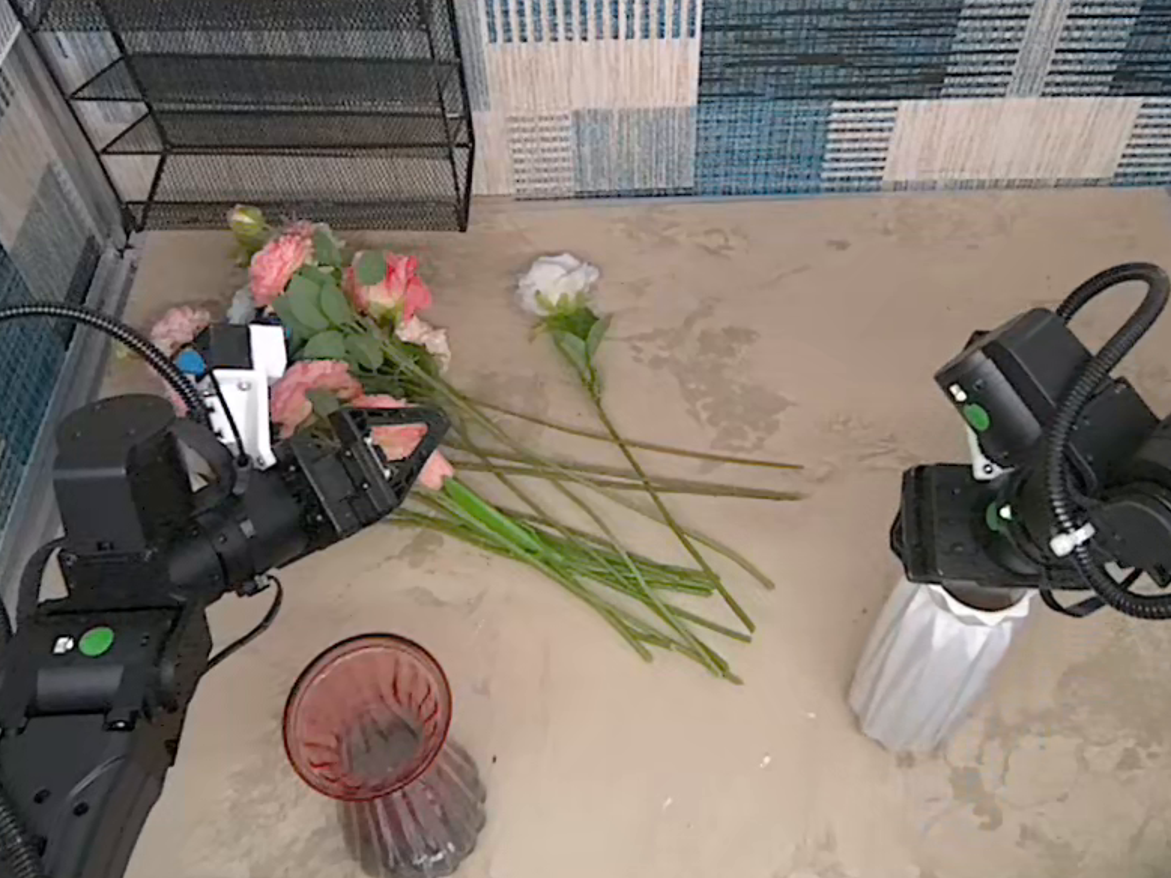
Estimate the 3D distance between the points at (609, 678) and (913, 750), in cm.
23.6
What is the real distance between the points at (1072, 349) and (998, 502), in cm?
10.9
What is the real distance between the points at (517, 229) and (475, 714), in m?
0.524
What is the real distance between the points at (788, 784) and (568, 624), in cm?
20.8
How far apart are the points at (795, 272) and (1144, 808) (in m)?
0.567
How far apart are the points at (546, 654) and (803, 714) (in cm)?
20.7
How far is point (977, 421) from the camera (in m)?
0.567
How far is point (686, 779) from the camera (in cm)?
84.6
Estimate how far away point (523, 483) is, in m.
0.991
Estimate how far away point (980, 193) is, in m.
1.272
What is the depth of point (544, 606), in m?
0.931
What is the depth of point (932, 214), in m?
1.239
